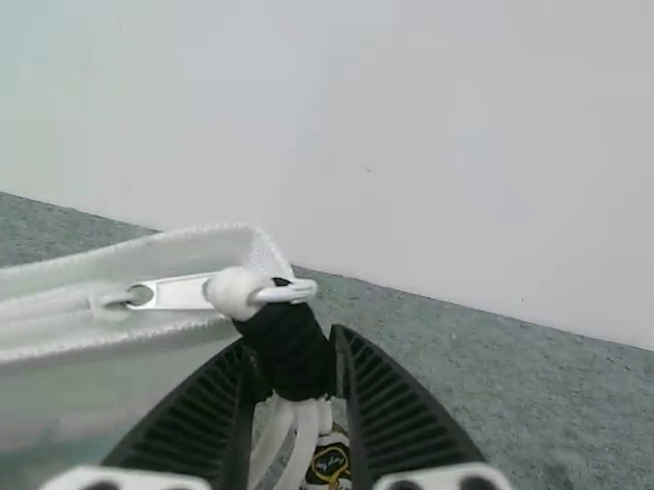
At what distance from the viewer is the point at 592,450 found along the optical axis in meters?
0.38

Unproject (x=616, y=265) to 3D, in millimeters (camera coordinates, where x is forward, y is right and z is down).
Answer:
(484, 293, 21)

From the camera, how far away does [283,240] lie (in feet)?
1.65

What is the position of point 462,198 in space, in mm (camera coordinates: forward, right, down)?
(465, 127, -48)

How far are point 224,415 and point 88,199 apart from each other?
46.6 centimetres

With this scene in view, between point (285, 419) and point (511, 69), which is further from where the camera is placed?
point (511, 69)

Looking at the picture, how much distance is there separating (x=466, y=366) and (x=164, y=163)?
0.35 m

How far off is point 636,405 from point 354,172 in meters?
0.35

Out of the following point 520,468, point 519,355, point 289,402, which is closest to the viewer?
point 289,402

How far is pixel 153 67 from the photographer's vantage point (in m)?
0.42

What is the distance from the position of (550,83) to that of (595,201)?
0.13 meters

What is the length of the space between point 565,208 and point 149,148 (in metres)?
0.42

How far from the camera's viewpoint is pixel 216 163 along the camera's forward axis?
1.519ft

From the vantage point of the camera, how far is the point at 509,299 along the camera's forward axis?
1.702 ft

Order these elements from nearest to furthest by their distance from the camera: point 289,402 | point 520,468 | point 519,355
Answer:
point 289,402
point 520,468
point 519,355

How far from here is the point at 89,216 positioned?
1.639 ft

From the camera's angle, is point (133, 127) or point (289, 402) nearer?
point (289, 402)

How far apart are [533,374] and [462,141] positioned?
232 mm

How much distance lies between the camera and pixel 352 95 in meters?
0.42

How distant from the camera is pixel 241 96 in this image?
42.9 centimetres

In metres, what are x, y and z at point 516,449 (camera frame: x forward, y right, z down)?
(0.355, 0.138, 0.157)

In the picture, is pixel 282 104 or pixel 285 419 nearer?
pixel 285 419

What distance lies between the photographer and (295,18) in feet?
1.30
